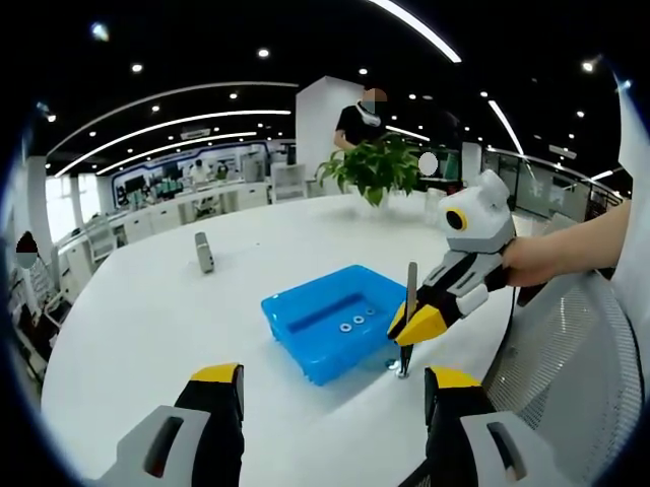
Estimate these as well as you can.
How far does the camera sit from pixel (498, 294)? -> 33.4 centimeters
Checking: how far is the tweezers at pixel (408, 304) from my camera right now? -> 19.1 centimeters
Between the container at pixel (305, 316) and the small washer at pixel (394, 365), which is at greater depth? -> the container
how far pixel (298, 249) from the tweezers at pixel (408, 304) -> 38.5 centimeters
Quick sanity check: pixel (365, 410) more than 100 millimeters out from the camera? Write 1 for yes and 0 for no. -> 1
